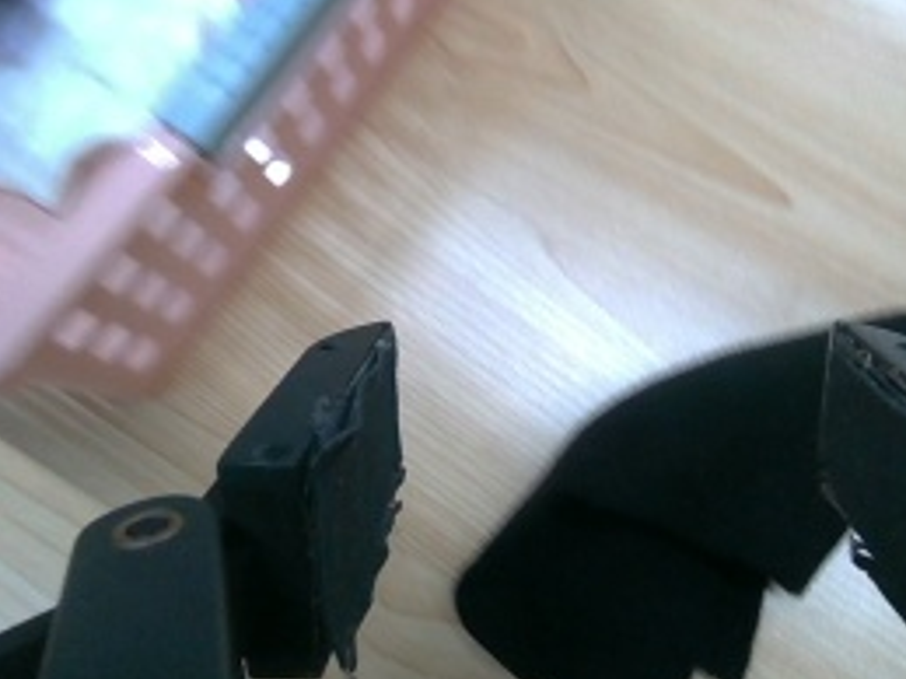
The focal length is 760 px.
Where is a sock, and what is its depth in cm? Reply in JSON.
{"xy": [641, 558], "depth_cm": 20.6}
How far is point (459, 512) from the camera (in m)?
0.210
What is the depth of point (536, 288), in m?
0.223
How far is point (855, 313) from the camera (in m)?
0.223
